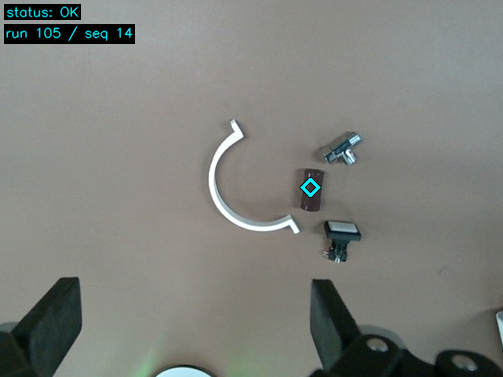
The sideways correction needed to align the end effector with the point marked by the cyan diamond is 14.6 cm to the right.
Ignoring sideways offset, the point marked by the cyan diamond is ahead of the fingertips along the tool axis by 42.2 cm.
